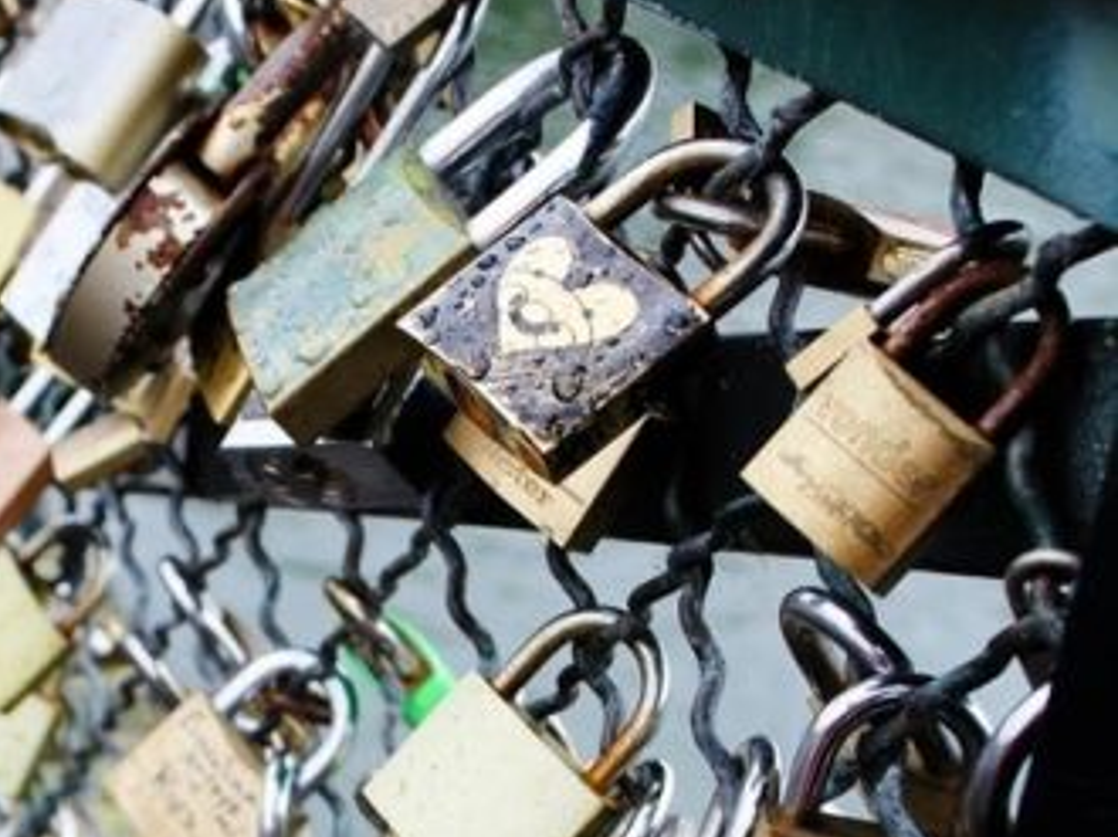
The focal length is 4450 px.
(1) How much farther into the scene does the point at <83, 591> lie than the point at <631, 306> (cm)? Roughly is fine.
Solution: 35
(2) I'm wondering how far the lock body near <347, 293> is from the brass padlock near <591, 310>. (Unit: cm) Roughly is fine.
Solution: 7
(3) What is the true 3D distance from the point at <83, 591> to the point at <215, 767> (cm)? Roughly is fine.
Solution: 17
(4) What depth would a depth sensor at the camera report for the brass padlock near <591, 310> (cm)? Roughly is fine.
Solution: 66
(5) Report the point-to-point distance between the point at <631, 306> and the point at <706, 486>. (Unit: cm) Roughly is fine.
Solution: 4
(6) whether the lock body near <347, 293> is farther from the viewer than the point at <215, 767>
Solution: no
(7) What is the distance between the camera and the point at <706, 486> (cm)? Roughly is fine.
Solution: 68
